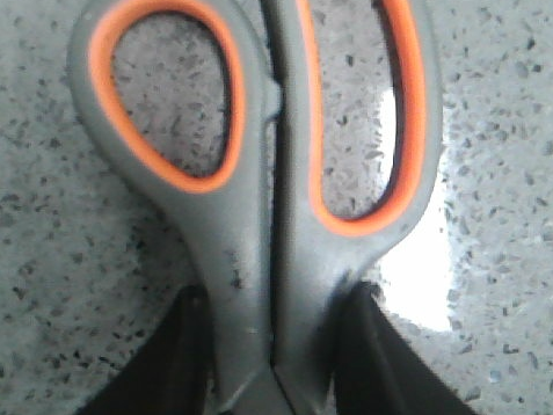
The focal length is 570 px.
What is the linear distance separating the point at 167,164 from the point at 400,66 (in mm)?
56

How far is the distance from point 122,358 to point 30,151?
1.99 inches

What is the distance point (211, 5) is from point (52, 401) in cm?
9.3

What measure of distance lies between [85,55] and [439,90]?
77 mm

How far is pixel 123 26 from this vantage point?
0.396ft

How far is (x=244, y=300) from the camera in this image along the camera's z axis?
0.114 metres

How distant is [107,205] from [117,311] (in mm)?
24

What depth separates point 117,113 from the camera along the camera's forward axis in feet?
0.391

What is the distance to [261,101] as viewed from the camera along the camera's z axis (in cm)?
11.9

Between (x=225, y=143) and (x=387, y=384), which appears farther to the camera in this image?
(x=225, y=143)

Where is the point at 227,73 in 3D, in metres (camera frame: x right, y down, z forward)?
(-0.011, -0.030, 0.127)

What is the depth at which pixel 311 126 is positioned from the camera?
0.119 m

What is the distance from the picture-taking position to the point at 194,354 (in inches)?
3.58

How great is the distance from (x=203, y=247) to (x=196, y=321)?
20 mm

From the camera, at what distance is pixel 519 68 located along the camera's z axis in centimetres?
12.9

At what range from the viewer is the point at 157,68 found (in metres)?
0.127

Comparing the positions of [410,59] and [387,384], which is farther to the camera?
[410,59]

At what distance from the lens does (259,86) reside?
0.119 m

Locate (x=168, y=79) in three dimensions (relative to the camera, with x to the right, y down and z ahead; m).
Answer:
(-0.024, -0.029, 0.127)

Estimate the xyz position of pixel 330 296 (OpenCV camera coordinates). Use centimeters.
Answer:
(1.1, 1.8, 11.6)
